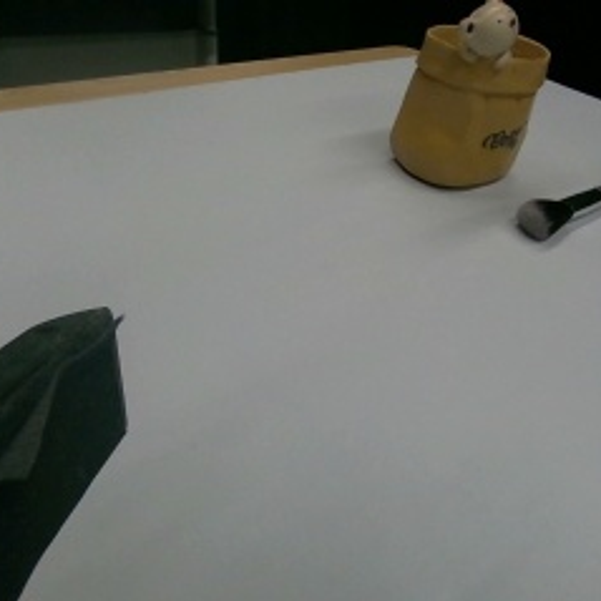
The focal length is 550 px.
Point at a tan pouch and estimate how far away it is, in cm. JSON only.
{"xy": [458, 132], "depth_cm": 31.2}
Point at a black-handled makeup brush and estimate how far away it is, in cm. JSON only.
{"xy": [544, 215], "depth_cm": 29.4}
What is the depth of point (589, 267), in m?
0.289
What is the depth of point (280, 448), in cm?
17.7
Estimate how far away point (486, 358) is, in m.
0.224
